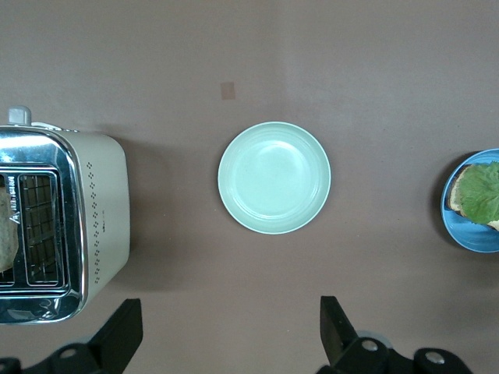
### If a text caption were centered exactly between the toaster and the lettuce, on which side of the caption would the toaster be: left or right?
left

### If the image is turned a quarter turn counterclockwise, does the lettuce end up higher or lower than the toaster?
higher

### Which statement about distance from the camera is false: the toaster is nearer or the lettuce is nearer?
the lettuce is nearer

